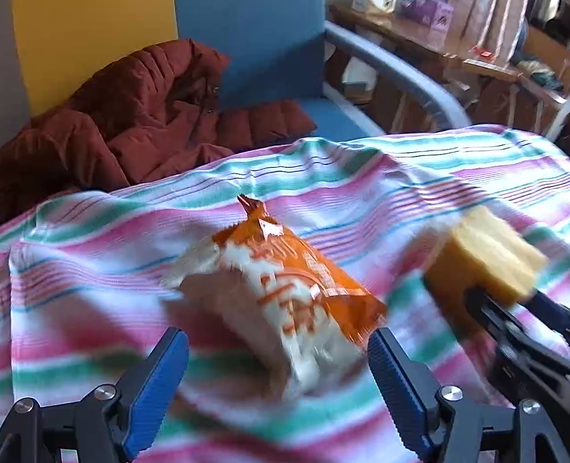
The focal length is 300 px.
Input: Can you tell how far the surface at (200, 191) is from the camera? Reply in plain English.
Output: The z-distance from the camera to the surface at (200, 191) is 0.234 meters.
Input: What's the range from the camera to the surface at (247, 92)? Reply in plain English.
Output: The depth of the surface at (247, 92) is 0.689 meters.
Input: Let me know the depth of the surface at (323, 11). Reply in plain English.
Output: The surface at (323, 11) appears at a camera distance of 0.618 meters.
